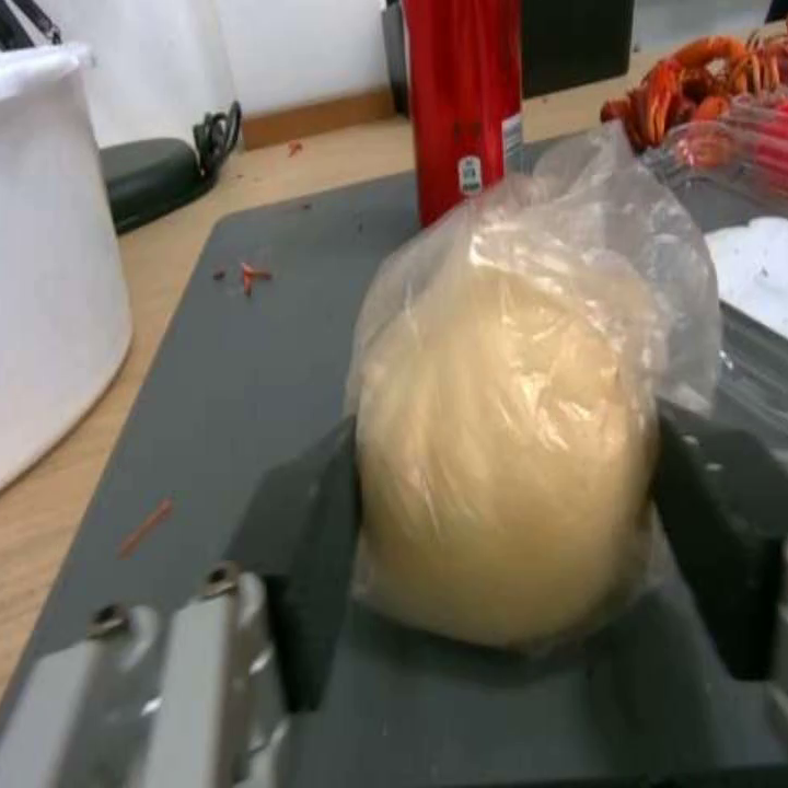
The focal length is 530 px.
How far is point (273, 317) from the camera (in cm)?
25.2
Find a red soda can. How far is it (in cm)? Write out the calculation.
Location: (463, 42)
Endpoints: (410, 112), (520, 111)
Size in the image = sqrt((520 - 410)**2 + (112 - 111)**2) = 110 px
True size ~ 5.2 cm
Distance = focal length * true size / size in the image = 530 * 5.2 / 110 = 25.1 cm
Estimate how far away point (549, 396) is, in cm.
10.1
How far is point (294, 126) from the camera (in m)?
0.532
